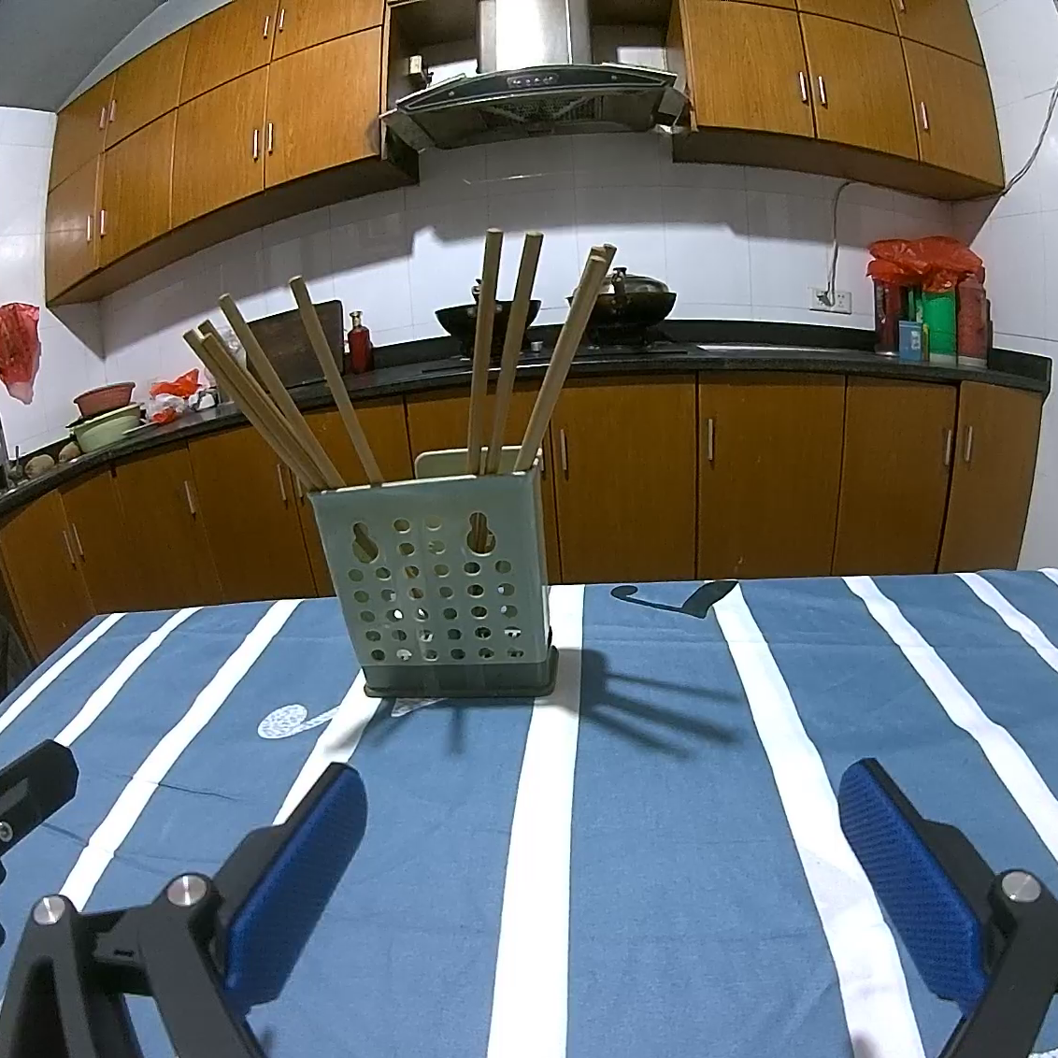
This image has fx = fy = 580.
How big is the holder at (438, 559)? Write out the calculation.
Real size ≈ 15.5 cm
Edge pixels: (423, 454), (442, 696)
Size in pixels = √((442 - 423)² + (696 - 454)²) = 243 px
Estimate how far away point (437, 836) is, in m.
0.25
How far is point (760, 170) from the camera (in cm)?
152.4
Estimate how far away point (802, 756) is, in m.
0.29
